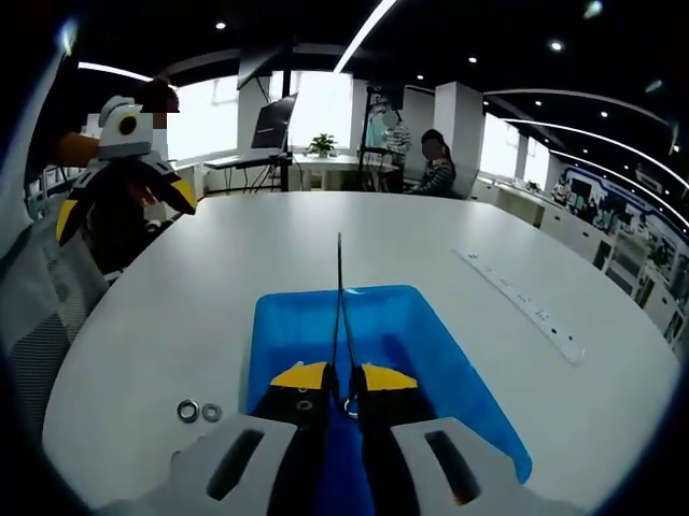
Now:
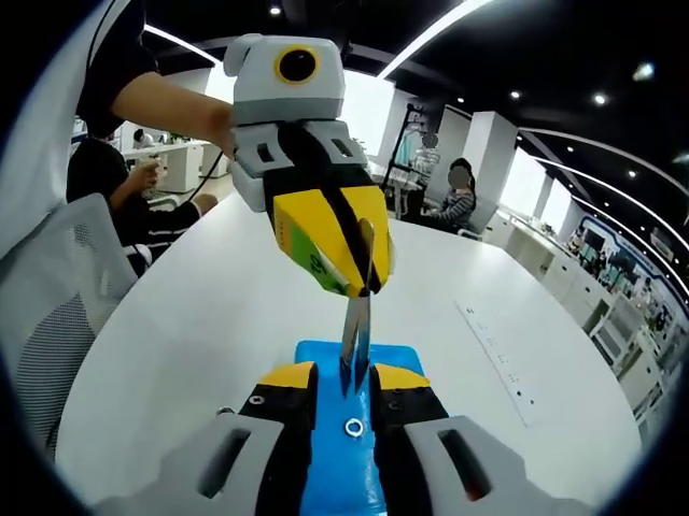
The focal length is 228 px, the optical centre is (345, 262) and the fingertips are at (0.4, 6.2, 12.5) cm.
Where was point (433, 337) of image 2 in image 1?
[438, 284]
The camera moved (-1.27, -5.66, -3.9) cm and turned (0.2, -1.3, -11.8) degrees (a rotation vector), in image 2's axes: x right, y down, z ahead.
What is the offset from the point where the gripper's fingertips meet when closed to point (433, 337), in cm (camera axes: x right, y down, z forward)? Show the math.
Same point in image 1: (438, 284)
Lens distortion: too large to triangulate
Depth ~ 31.6 cm
Right of the camera ~ 13.4 cm
Down from the camera ~ 11.4 cm
From the fingertips = (right, down, depth) - fingertips = (13.4, 11.4, 31.6) - (0.4, 6.2, 12.5) = (13.0, 5.2, 19.1) cm
If I closed now, would that point be between the fingertips? no
